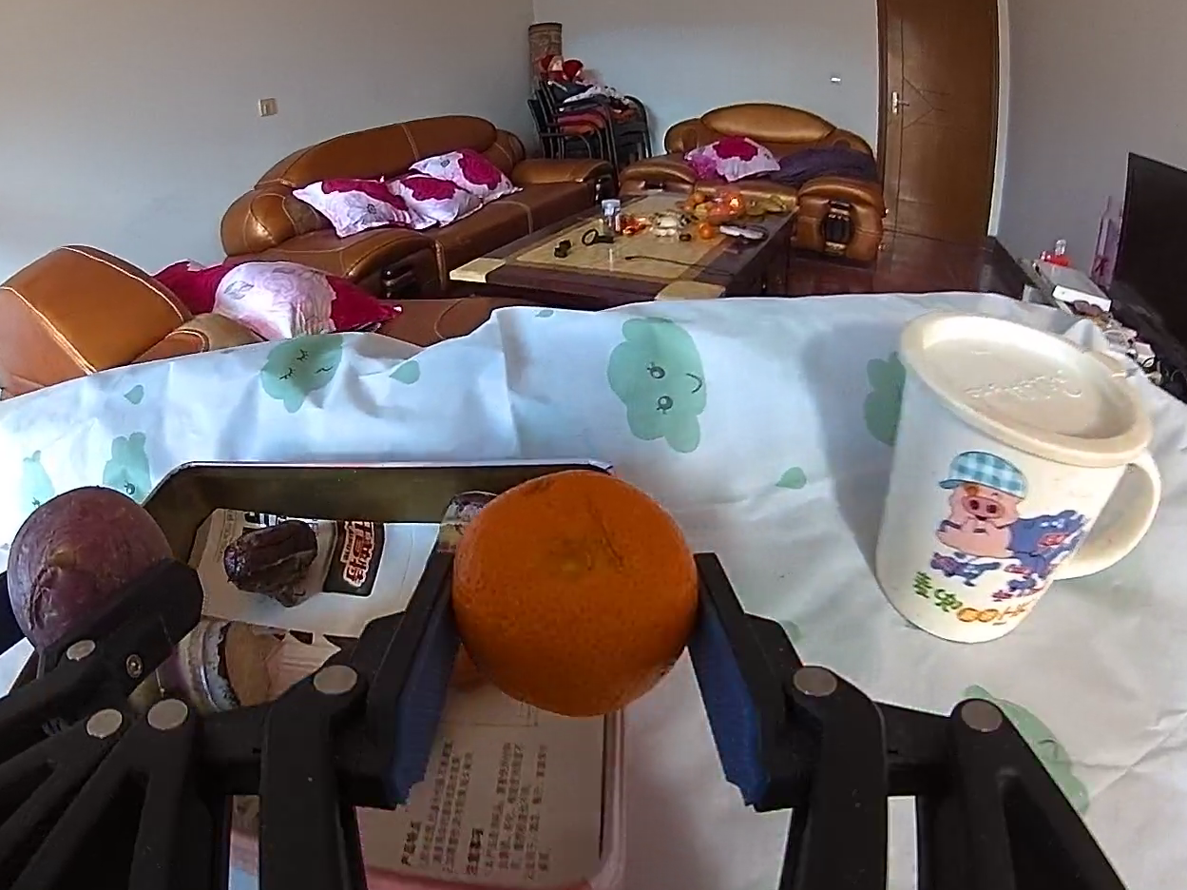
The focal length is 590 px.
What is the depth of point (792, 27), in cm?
317.6
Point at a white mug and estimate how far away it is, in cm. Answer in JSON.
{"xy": [1019, 434], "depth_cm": 12.3}
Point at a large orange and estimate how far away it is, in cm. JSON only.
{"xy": [575, 588], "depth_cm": 9.4}
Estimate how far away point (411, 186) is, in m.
2.498
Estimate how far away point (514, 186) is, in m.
3.086
